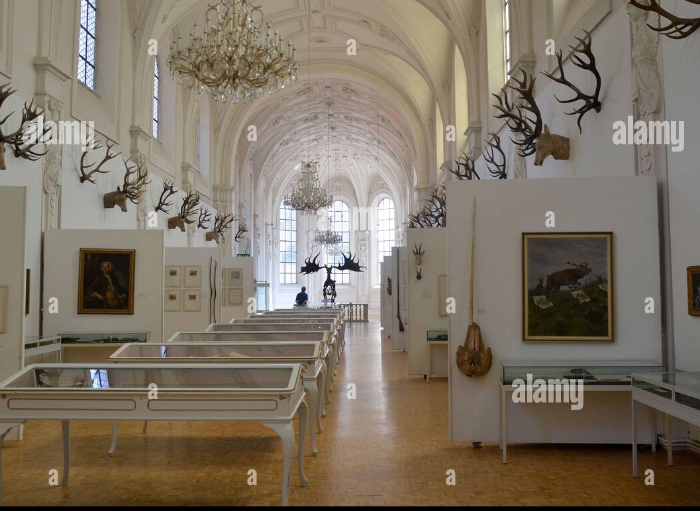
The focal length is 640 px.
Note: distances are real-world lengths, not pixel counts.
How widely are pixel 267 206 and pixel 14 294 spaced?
105 ft

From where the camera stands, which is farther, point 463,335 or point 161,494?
point 463,335

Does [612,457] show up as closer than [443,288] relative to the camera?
Yes

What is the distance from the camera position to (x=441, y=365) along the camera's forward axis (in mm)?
11790

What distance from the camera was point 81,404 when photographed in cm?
465

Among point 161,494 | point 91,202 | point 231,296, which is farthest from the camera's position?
point 231,296

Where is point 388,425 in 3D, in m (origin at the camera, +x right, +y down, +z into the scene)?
(0.46, 2.06, 7.79)

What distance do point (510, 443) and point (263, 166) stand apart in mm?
29412

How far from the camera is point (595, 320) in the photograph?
21.6ft

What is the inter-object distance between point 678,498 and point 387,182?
3811 cm

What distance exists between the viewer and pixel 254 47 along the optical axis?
9.30 meters

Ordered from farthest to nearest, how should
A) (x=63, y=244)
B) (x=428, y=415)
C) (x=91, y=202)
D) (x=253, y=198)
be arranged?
(x=253, y=198), (x=91, y=202), (x=63, y=244), (x=428, y=415)

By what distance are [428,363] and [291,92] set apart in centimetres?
1913

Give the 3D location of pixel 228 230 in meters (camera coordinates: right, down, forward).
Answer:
(-4.88, -1.02, 25.79)

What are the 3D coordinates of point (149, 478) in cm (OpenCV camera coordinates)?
(-174, 193, 559)

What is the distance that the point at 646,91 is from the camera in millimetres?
6773

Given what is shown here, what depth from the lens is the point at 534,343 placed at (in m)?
6.60

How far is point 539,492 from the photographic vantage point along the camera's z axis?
203 inches

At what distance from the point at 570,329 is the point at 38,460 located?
5407mm

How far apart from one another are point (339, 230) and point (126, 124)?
31004 millimetres

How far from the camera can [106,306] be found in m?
10.3

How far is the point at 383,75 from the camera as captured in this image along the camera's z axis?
2498 cm
